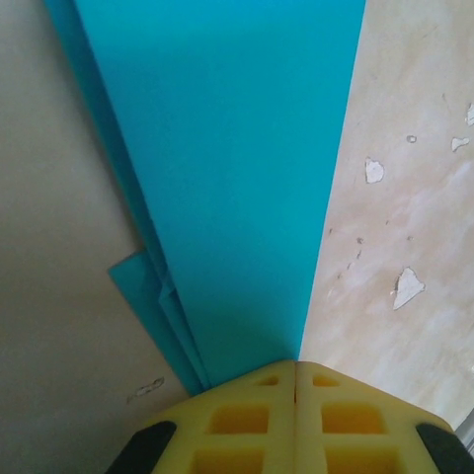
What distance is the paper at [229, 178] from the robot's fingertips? 5.4 centimeters away.
